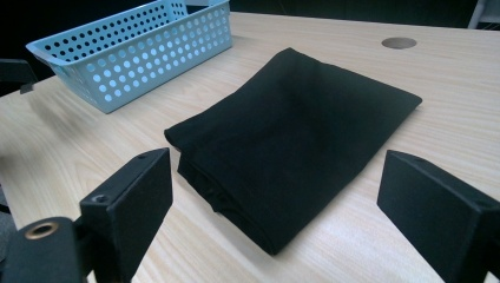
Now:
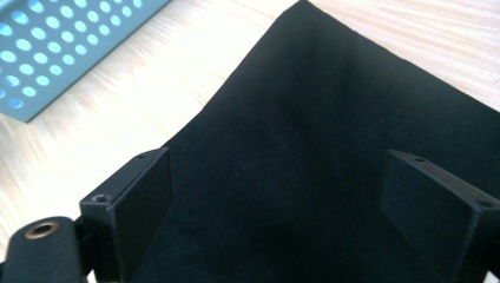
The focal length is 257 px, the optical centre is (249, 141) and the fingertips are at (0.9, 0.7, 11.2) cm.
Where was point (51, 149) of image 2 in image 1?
[126, 124]
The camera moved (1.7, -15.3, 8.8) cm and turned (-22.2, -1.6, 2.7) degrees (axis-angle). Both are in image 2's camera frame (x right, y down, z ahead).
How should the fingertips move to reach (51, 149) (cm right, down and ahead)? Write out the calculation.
In image 1: (126, 124)
Lens distortion: small
Without the rotation = (126, 124) rotated by (22.2, 1.6, -2.7) degrees = (119, 23)
Shift in y = 23 - 149 = -126 px
Pixels from centre = 23 - 141 = -118 px
Depth = (focal length * move down - pixels from centre * move ahead) / shift = (257 * (-15.3) - (-118) * 8.8) / (-126) = (-3932.1 - (-1038.4)) / (-126) = -2893.7 / (-126) = 23.0 cm
Right of the camera: about -18.0 cm
Down from the camera: about 0.7 cm
Offset = (right, down, depth) - fingertips = (-18.0, 0.7, 23.0) - (0.9, 0.7, 11.2) = (-18.9, 0.0, 11.8) cm
If I closed now, would that point be between the fingertips? no
